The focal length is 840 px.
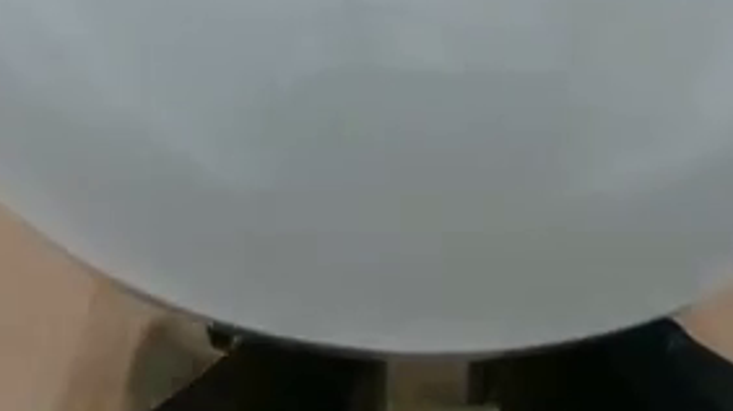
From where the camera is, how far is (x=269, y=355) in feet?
0.235

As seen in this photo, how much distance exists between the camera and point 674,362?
0.232 ft

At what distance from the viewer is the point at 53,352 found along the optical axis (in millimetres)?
218

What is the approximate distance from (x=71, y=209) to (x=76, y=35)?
0.013 meters

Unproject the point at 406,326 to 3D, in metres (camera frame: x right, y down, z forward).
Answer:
(0.003, 0.009, 0.063)

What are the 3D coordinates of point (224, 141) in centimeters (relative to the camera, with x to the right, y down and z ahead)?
(-1.1, -0.5, 6.3)

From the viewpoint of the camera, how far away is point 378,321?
6.3cm

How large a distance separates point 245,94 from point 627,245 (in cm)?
3.1

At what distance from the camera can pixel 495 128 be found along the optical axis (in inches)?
2.47

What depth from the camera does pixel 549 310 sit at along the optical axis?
2.50 inches

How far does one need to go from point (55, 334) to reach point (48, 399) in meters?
0.018

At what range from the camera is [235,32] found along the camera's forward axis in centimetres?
6.3

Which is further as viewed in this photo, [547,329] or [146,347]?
[146,347]

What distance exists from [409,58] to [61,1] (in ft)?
0.089

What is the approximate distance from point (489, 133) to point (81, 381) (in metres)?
0.178

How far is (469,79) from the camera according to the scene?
6.3 cm

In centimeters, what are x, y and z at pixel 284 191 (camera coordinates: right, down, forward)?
(-0.6, -0.1, 6.2)

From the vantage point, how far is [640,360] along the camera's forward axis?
0.231 feet

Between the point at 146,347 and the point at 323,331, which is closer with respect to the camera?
the point at 323,331

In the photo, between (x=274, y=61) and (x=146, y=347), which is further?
(x=146, y=347)
